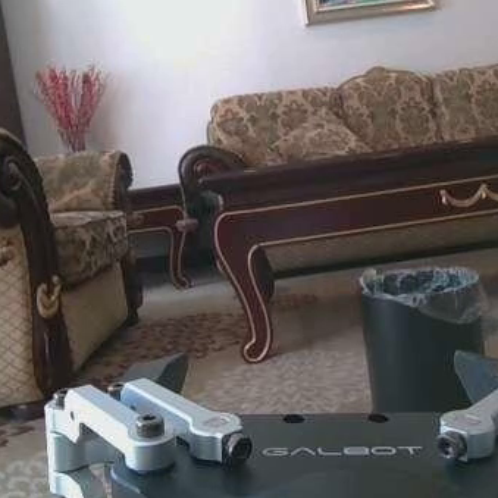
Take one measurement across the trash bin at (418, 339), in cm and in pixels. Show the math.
Actual size ~ 19.9 cm
Edge pixels: (364, 341), (480, 338)
Apparent size = sqrt((480 - 364)**2 + (341 - 338)**2) = 116 px
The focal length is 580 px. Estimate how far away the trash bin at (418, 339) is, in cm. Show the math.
Distance from the camera = focal length * actual size / apparent size = 580 * 19.9 / 116 = 99.5 cm
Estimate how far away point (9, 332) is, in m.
1.303
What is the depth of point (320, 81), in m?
3.553
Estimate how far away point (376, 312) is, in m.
1.002
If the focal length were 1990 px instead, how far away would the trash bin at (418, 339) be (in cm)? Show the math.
Distance from the camera = focal length * actual size / apparent size = 1990 * 19.9 / 116 = 341.4 cm
